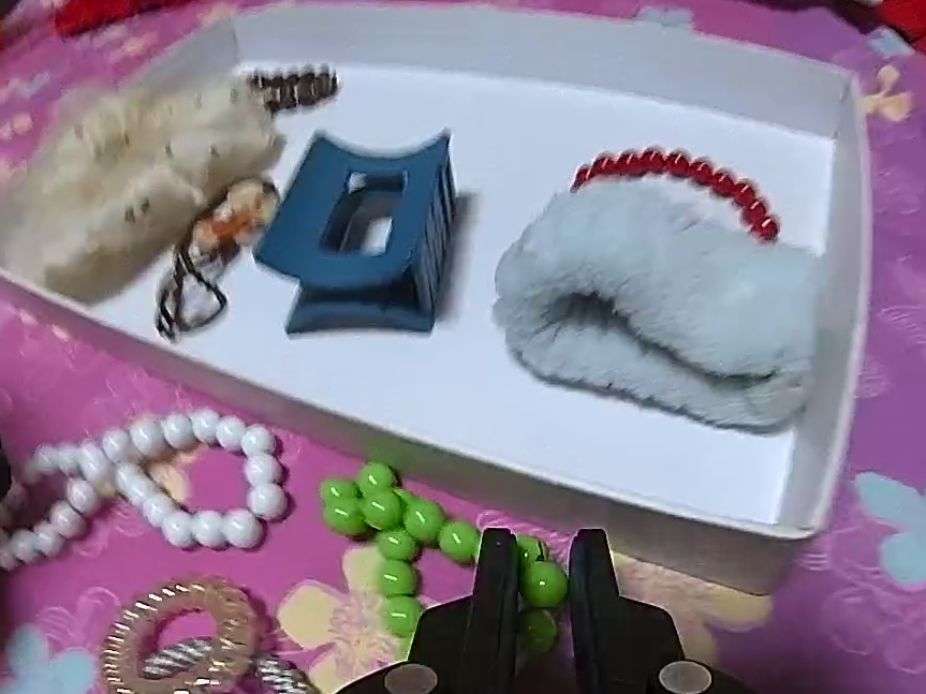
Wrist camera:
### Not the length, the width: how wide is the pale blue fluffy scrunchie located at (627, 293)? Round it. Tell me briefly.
The pale blue fluffy scrunchie located at (627, 293): about 0.05 m.

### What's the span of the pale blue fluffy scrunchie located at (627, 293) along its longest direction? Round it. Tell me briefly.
Roughly 0.08 m.

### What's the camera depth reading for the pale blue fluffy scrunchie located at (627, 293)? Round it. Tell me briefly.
0.15 m, roughly.

